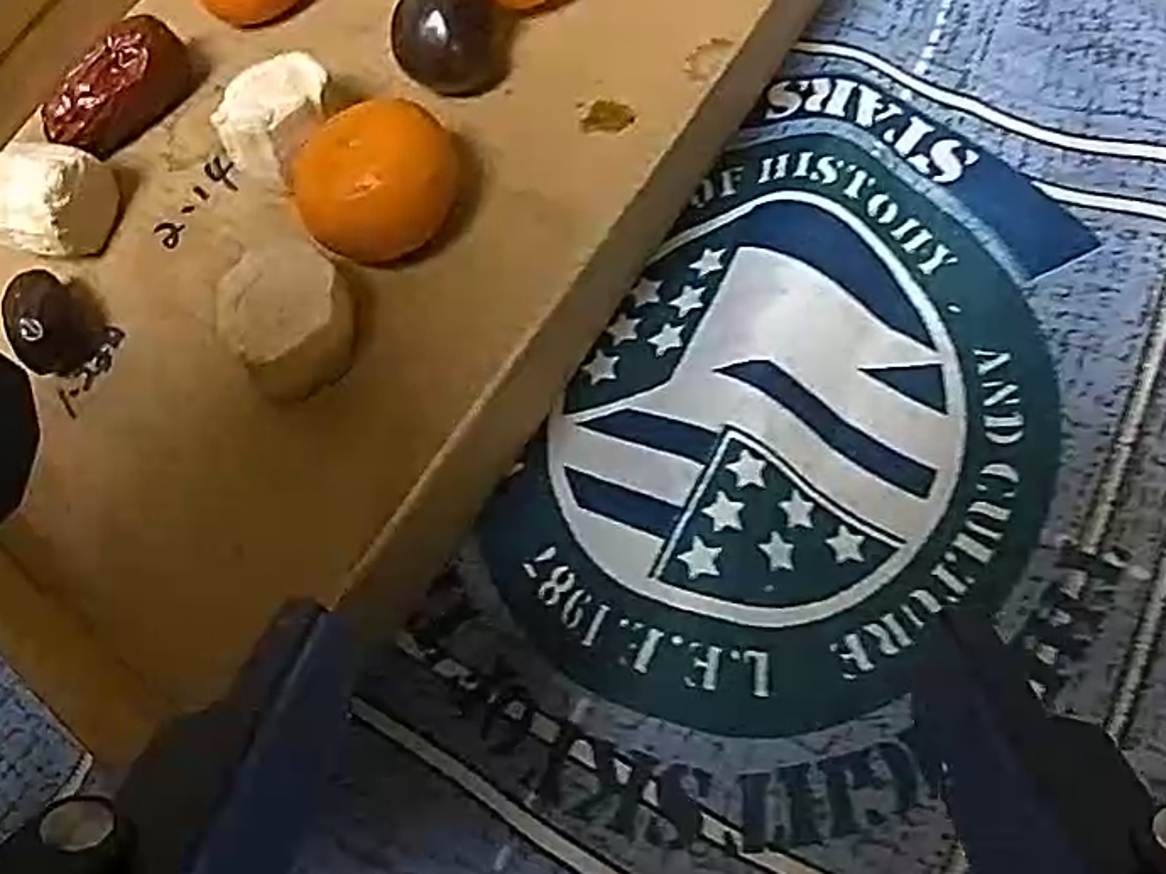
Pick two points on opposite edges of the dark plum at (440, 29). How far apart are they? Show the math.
Actual size ≈ 2.8 cm
Endpoints: (394, 6), (505, 62)
Apparent size = √((505 − 394)² + (62 − 6)²) = 124 px
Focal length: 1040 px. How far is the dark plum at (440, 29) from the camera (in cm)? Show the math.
Depth = focal length × actual size ÷ apparent size = 1040 × 2.8 ÷ 124 = 23.5 cm
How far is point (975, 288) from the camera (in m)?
0.194
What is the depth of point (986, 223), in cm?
20.0
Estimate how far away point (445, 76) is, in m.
0.225
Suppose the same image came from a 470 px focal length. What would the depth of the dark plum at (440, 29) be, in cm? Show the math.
Depth = focal length × actual size ÷ apparent size = 470 × 2.8 ÷ 124 = 10.6 cm
